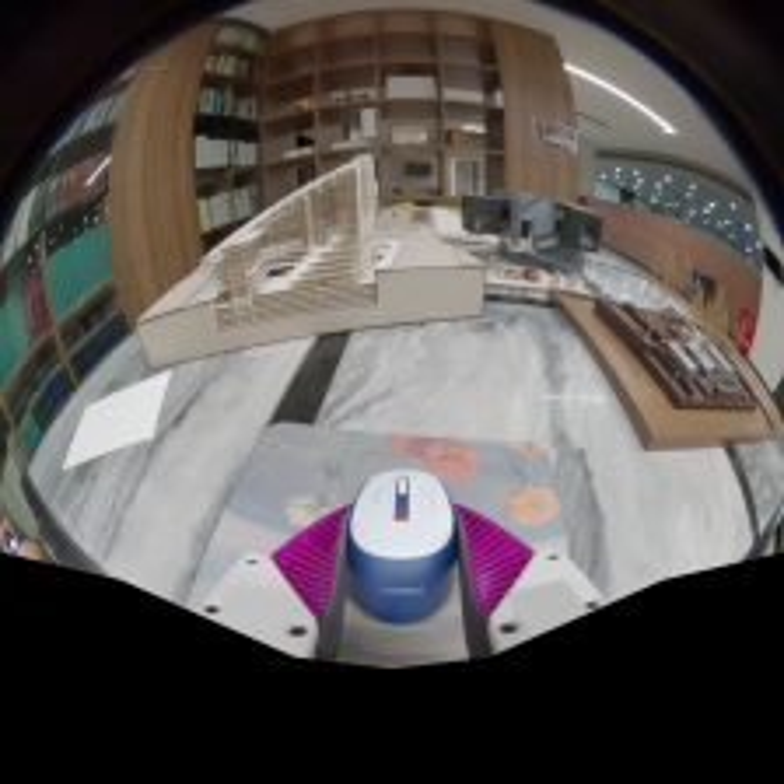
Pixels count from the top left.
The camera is 20.0 centimeters above the tabletop.
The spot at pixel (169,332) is 5.3 centimeters above the tabletop.
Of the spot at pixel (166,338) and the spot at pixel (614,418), the spot at pixel (614,418) is lower.
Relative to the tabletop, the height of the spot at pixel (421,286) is 5.9 centimeters.
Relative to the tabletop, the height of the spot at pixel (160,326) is 6.7 centimeters.
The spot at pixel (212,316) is 5.9 centimeters above the tabletop.
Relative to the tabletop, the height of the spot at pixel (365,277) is 7.8 centimeters.
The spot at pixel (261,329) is 2.5 centimeters above the tabletop.
